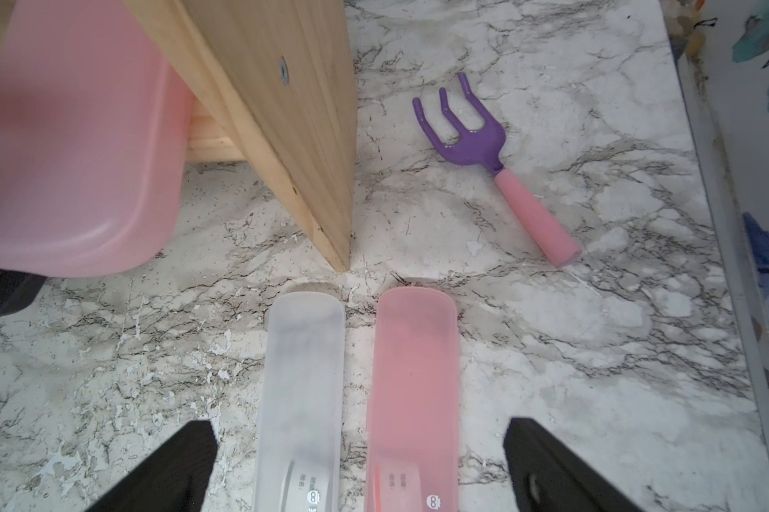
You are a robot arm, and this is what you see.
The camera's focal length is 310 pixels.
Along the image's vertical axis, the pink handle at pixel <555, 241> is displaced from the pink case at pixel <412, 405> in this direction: up.
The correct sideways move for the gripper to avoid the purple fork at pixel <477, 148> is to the left.
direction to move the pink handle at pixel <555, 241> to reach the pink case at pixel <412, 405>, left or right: left
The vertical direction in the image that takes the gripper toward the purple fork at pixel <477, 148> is up.
